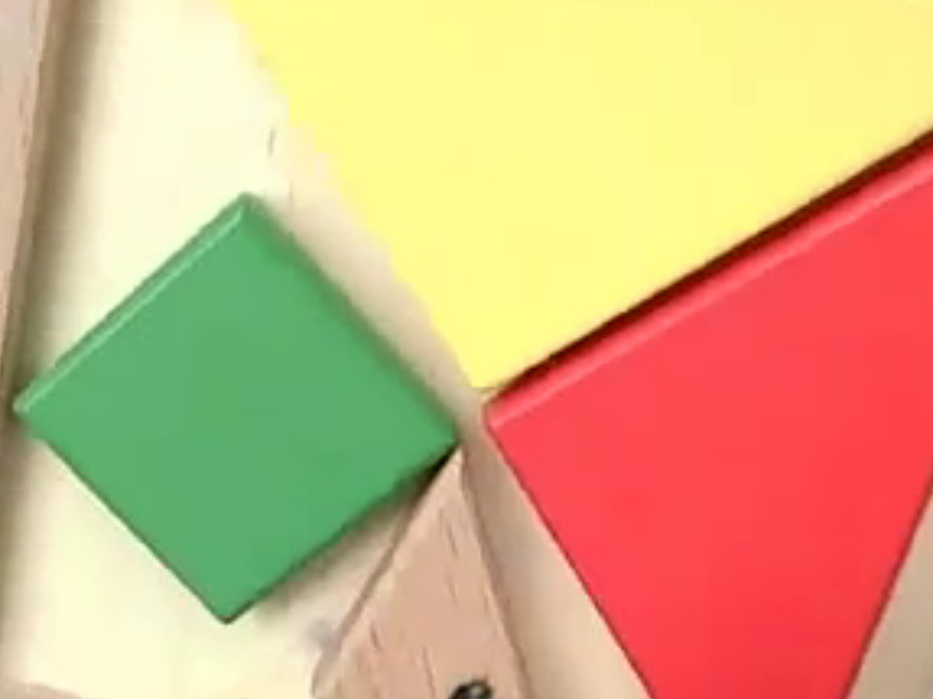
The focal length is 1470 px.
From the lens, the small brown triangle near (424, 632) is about 16cm away.
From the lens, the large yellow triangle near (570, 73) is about 15cm away.
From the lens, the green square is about 16cm away.
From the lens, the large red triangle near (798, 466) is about 16cm away.
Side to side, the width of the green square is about 4cm.
